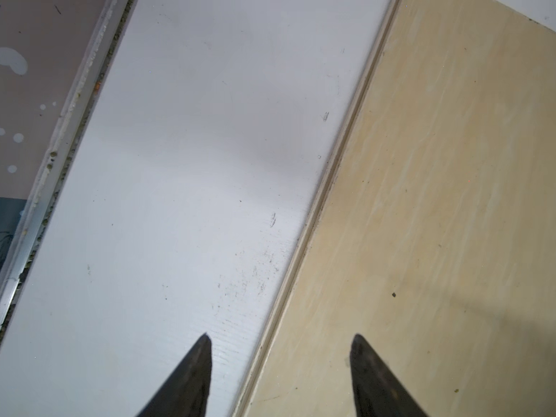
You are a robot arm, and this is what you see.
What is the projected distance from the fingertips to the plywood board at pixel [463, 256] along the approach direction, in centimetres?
~12.0 cm.

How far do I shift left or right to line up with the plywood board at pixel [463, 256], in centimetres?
Right 17.2 cm.

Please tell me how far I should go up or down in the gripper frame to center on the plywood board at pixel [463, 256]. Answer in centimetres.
Down 5.0 cm.

